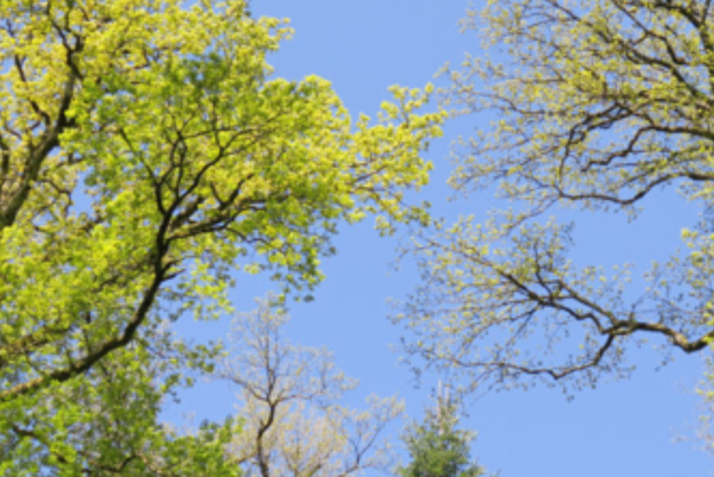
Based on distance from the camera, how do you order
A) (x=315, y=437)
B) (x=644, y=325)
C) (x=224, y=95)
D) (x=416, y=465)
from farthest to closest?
1. (x=315, y=437)
2. (x=416, y=465)
3. (x=644, y=325)
4. (x=224, y=95)

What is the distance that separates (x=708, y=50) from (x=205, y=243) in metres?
8.35

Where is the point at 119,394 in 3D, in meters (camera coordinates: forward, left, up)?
(11.76, 2.94, -1.94)

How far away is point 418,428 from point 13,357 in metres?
9.89

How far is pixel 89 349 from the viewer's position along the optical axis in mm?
11522

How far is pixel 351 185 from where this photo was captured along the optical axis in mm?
13454

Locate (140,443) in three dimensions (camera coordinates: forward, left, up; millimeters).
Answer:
(11504, 2615, -2501)

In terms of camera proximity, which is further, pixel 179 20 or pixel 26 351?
pixel 179 20

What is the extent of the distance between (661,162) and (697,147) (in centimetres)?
72

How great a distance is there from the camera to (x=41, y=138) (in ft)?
46.9

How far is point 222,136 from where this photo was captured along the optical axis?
10.8m

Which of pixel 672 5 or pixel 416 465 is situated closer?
pixel 672 5

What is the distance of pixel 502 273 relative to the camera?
13.5 m

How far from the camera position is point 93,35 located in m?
13.4

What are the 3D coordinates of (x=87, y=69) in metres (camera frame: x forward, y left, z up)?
(13.51, 3.88, 2.46)

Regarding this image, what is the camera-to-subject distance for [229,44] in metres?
10.9

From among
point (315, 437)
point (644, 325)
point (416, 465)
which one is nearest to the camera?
point (644, 325)

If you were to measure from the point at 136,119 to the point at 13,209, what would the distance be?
388cm

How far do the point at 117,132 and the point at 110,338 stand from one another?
9.03 ft

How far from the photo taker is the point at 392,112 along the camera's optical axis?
1350 cm

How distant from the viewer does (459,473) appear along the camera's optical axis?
60.3 feet

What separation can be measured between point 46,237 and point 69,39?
10.0ft

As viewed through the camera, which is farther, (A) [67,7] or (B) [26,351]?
(A) [67,7]
